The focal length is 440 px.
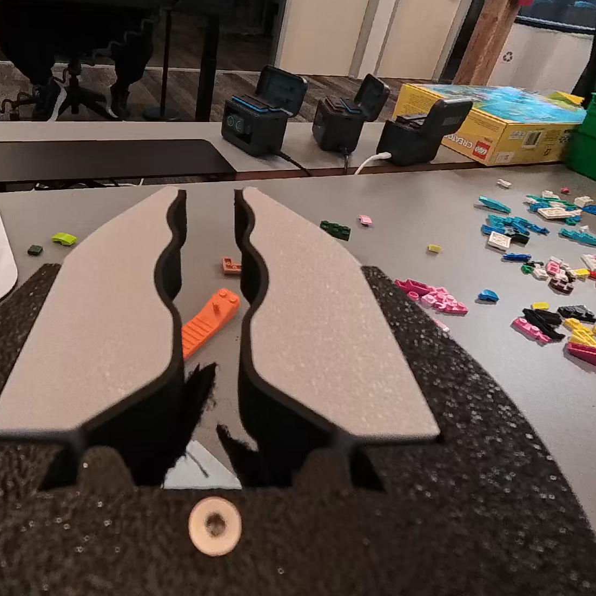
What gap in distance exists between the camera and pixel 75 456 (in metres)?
0.062

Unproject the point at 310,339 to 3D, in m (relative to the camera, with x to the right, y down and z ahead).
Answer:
(0.001, 0.006, 0.082)

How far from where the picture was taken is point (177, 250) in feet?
0.323

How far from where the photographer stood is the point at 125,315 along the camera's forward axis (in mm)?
79

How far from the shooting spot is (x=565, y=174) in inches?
26.27

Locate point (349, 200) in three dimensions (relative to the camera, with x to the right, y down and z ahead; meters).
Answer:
(0.048, -0.104, 0.454)

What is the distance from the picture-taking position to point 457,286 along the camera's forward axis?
376mm

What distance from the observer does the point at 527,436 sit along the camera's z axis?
0.247ft

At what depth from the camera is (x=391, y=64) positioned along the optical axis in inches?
183.61

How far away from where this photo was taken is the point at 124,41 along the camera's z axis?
1301 mm

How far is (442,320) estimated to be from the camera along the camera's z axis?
0.336 metres

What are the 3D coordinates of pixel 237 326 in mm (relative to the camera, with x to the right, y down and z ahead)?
(-41, 16, 277)
